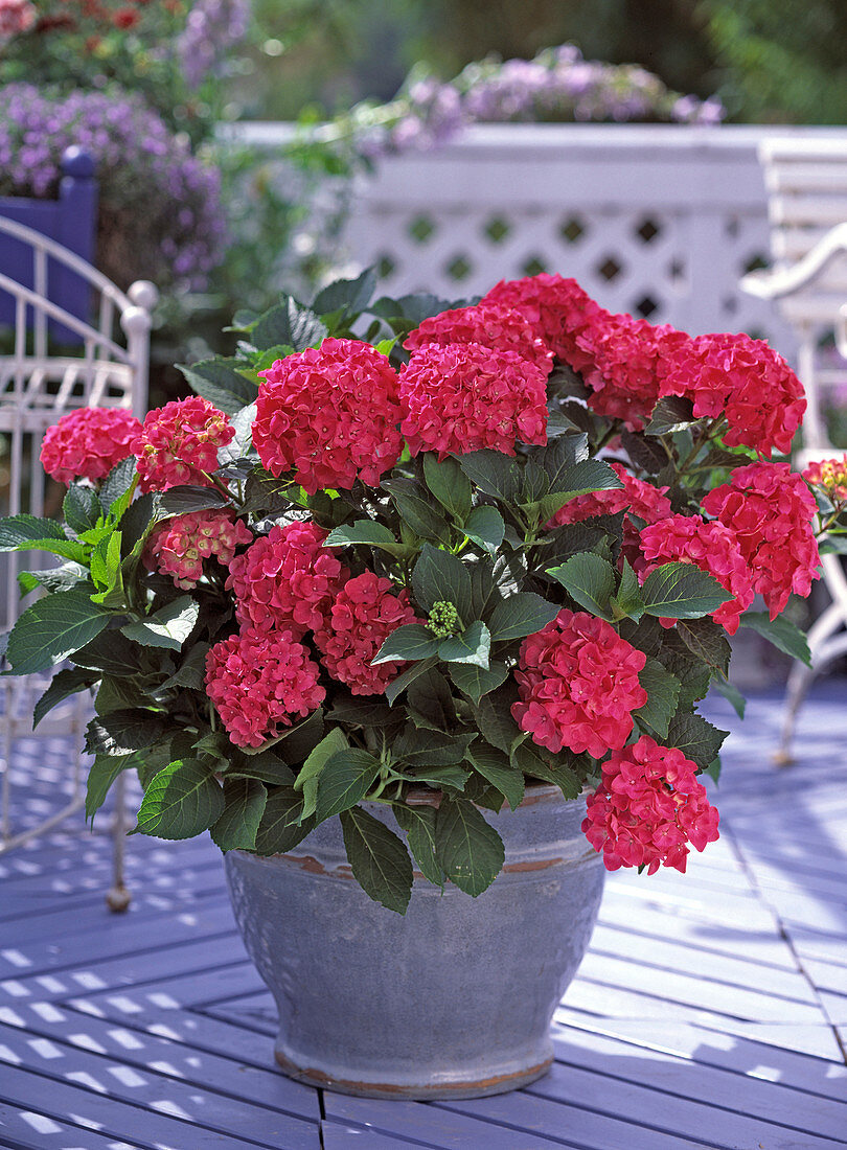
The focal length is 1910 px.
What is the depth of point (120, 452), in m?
2.125
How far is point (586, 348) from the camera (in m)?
2.048
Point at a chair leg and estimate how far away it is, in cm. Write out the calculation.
Pixel: (117, 850)
Edge pixels: (117, 911), (121, 773)
Size in the image = sqrt((121 - 117)^2 + (911 - 773)^2) = 138 px
Real size ≈ 18.9 cm
Depth = focal length * real size / size in the image = 1910 * 18.9 / 138 = 261.6 cm
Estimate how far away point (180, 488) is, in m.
1.923
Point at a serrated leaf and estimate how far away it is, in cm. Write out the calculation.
Pixel: (378, 859)
Edge pixels: (351, 809), (405, 911)
Size in the image = sqrt((405 - 351)^2 + (911 - 809)^2) = 115 px
Real size ≈ 11.5 cm
Depth = focal length * real size / size in the image = 1910 * 11.5 / 115 = 191.0 cm
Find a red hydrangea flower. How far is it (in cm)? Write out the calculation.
Pixel: (770, 528)
Edge pixels: (748, 464), (796, 594)
Size in the image = sqrt((796 - 748)^2 + (594 - 464)^2) = 139 px
Real size ≈ 13.7 cm
Depth = focal length * real size / size in the image = 1910 * 13.7 / 139 = 188.3 cm
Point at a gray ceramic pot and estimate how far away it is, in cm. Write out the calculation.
Pixel: (422, 959)
Edge pixels: (271, 987), (592, 924)
Size in the image = sqrt((592 - 271)^2 + (987 - 924)^2) = 327 px
Real size ≈ 35.0 cm
Depth = focal length * real size / size in the image = 1910 * 35.0 / 327 = 204.4 cm
